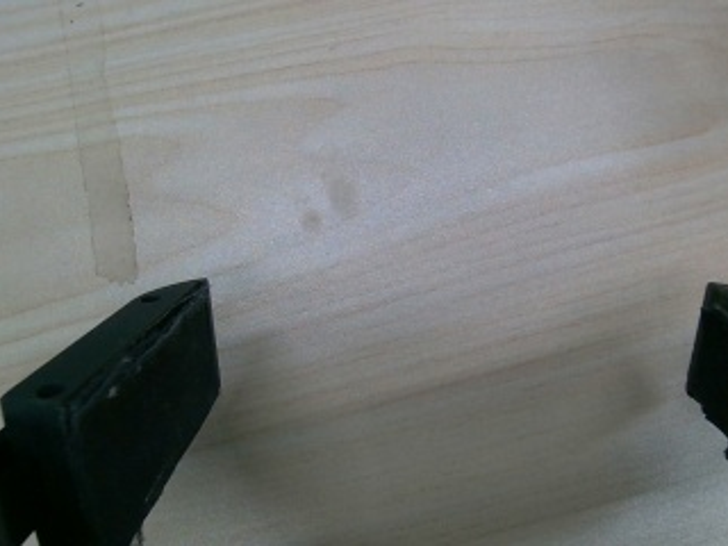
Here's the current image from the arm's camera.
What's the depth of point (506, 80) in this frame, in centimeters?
It's about 11.9 cm away.
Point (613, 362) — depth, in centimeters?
10.1 cm from the camera.
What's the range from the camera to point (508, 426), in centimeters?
10.1 cm.
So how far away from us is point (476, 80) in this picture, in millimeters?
Roughly 119 mm from the viewpoint.
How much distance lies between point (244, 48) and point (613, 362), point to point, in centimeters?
Looks like 11.5 cm.
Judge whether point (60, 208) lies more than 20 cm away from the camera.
No
